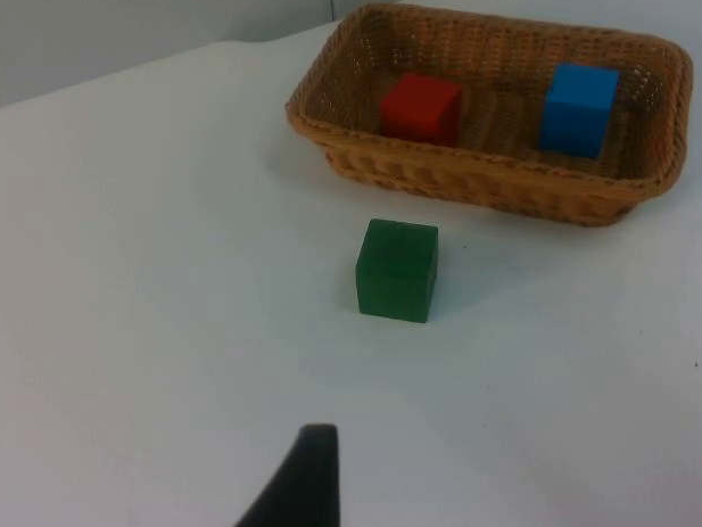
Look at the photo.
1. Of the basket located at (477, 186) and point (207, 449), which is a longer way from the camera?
The basket located at (477, 186)
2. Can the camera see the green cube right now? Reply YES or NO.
YES
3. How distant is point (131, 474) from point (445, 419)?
Approximately 196 millimeters
